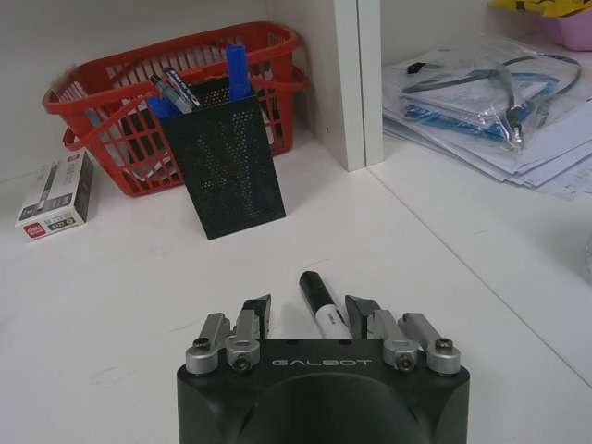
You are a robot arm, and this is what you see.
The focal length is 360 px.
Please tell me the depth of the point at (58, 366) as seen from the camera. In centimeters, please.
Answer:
23.5
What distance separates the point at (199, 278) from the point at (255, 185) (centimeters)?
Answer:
8.6
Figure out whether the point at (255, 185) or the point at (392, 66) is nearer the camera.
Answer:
point at (255, 185)
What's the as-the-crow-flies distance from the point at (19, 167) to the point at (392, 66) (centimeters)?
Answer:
53.9
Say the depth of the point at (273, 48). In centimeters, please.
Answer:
32.9
